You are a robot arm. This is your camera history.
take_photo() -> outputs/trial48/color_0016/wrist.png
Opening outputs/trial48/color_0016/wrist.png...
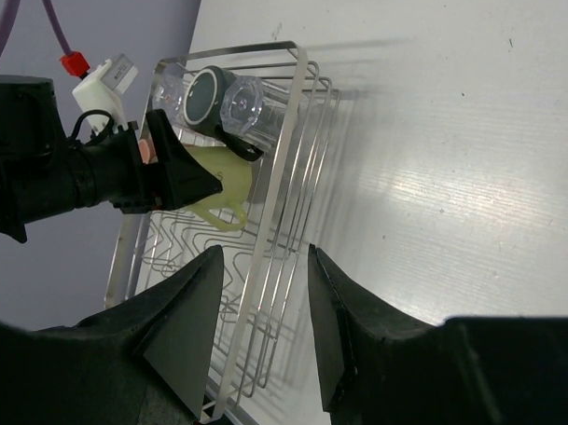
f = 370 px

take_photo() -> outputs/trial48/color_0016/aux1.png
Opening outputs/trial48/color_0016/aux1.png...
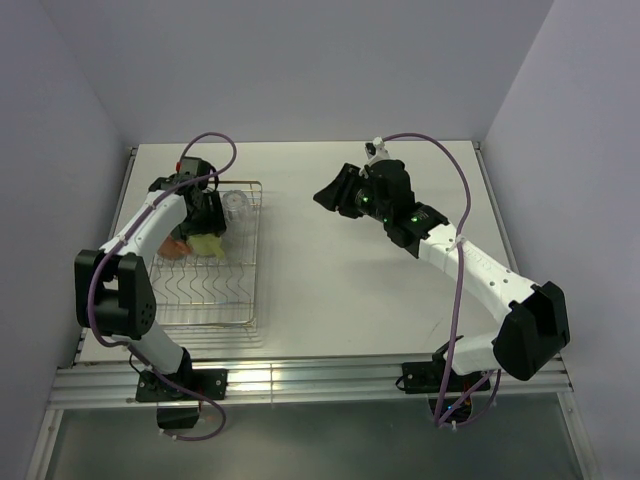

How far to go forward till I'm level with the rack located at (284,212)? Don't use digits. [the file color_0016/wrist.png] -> twenty-three centimetres
